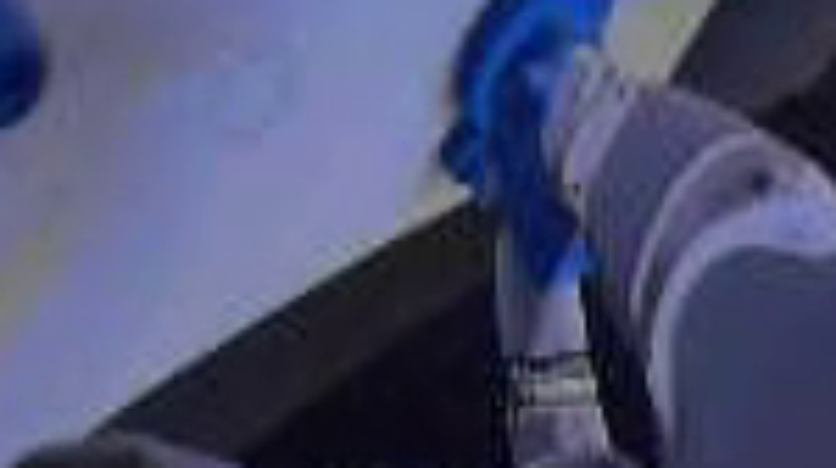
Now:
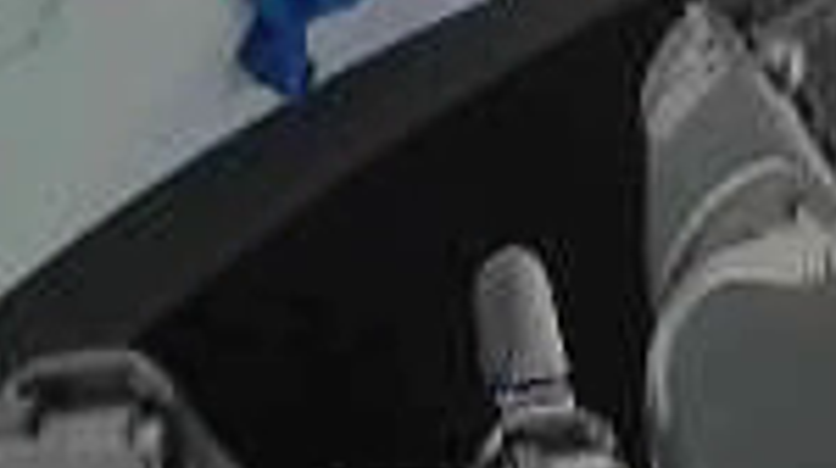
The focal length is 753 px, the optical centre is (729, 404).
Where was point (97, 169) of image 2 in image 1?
[300, 248]
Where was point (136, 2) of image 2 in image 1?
[361, 97]
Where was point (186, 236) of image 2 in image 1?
[362, 315]
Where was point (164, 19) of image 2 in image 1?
[382, 114]
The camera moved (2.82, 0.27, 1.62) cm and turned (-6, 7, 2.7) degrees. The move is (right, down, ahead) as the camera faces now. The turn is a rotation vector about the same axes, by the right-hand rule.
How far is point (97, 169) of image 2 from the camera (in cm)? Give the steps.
In image 1: (300, 248)
Lens distortion: too large to triangulate
Depth ≈ 17.9 cm
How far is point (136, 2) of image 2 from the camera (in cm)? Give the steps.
In image 1: (361, 97)
Lens distortion: too large to triangulate
Depth ≈ 15.1 cm
